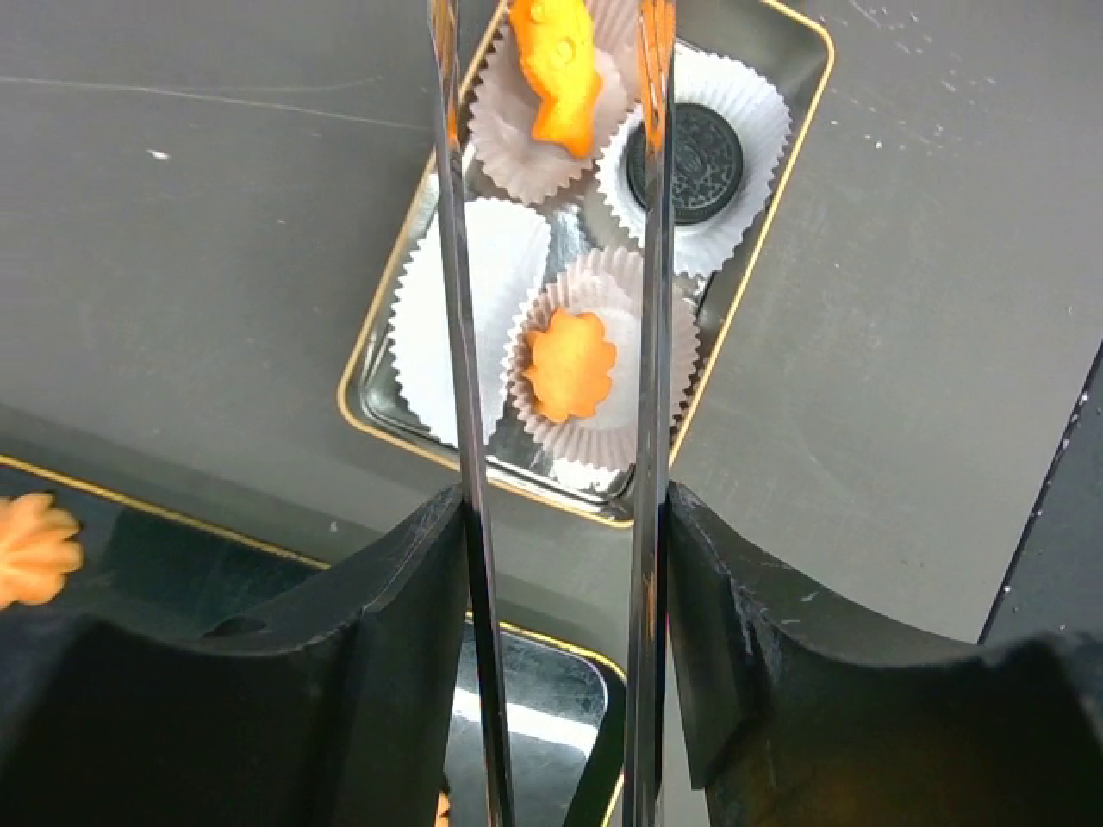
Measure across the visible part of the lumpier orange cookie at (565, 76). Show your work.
True span ~ 2.7 cm
Edge pixels: (526, 82), (598, 72)
Apparent span = sqrt((598 - 526)**2 + (82 - 72)**2) = 73 px
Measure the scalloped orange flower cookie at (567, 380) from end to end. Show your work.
True span ~ 4.1 cm
Edge pixels: (564, 422), (574, 314)
Apparent span = sqrt((574 - 564)**2 + (422 - 314)**2) = 108 px
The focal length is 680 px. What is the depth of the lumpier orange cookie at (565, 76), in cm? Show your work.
Depth = focal length * true span / apparent span = 680 * 2.7 / 73 = 25.2 cm
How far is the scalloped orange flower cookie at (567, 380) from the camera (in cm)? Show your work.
Depth = focal length * true span / apparent span = 680 * 4.1 / 108 = 25.8 cm
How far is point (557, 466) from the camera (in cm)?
26.9
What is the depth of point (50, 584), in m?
0.252
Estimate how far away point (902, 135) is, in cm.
28.9
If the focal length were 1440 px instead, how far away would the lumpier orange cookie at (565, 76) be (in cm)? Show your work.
Depth = focal length * true span / apparent span = 1440 * 2.7 / 73 = 53.3 cm
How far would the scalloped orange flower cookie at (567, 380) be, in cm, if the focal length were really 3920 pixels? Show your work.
Depth = focal length * true span / apparent span = 3920 * 4.1 / 108 = 148.8 cm
